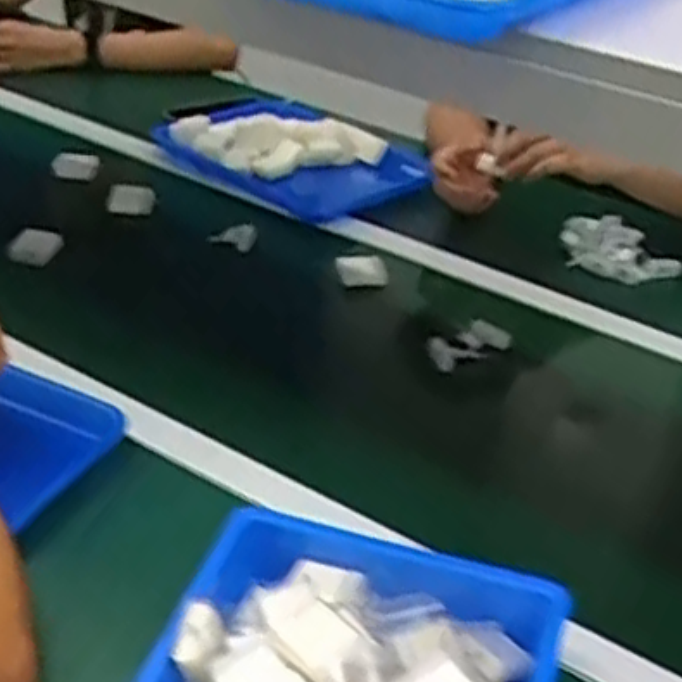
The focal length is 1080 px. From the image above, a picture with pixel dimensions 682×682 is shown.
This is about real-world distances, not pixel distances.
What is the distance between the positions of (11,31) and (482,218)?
0.803 meters

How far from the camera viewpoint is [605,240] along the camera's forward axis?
1.061 meters

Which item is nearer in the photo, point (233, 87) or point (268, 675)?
point (268, 675)

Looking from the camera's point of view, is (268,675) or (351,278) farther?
(351,278)

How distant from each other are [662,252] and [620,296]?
0.200ft

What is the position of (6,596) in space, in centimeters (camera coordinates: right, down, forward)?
(-21.0, 16.0, 68.4)

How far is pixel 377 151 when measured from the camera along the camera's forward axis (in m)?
1.246

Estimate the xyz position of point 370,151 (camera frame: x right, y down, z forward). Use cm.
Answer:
(3.4, -22.1, 125.1)

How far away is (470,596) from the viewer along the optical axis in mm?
711

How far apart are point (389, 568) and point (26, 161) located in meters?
0.762

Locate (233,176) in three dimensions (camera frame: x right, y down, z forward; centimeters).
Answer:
(-11.7, -18.0, 118.8)

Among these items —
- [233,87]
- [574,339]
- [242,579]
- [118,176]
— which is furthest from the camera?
[233,87]

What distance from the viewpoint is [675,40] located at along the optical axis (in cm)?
76.5

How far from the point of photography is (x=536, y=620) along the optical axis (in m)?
0.700

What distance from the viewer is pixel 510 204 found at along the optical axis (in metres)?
1.075

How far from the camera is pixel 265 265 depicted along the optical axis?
46.14 inches

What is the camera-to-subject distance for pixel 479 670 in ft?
2.192

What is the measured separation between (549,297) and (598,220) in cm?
12.1

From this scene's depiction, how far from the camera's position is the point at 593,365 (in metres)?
1.021

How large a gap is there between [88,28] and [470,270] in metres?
0.735

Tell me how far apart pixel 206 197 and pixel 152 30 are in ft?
1.147

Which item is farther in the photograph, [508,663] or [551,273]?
[551,273]

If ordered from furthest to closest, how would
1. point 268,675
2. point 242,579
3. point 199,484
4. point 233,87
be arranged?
point 233,87 → point 199,484 → point 242,579 → point 268,675
